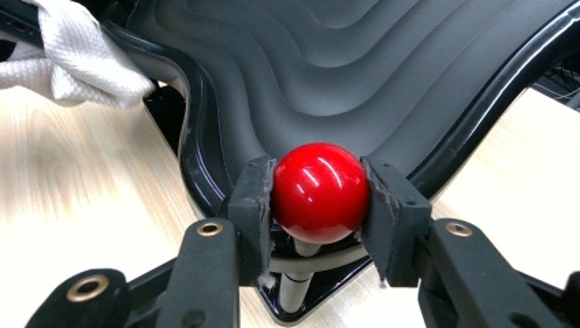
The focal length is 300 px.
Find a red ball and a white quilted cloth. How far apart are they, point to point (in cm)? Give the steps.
Red ball: pixel (320, 185), depth ≈ 8.8 cm
White quilted cloth: pixel (84, 70), depth ≈ 18.1 cm
Difference across the image ≈ 15.0 cm
Depth difference = 18.1 - 8.8 = 9.3 cm
Total distance = √(difference across the image² + depth difference²) = √(15.0² + 9.3²) = 17.6 cm
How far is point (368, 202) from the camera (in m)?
0.09
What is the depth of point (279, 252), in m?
0.11
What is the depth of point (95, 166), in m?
0.26
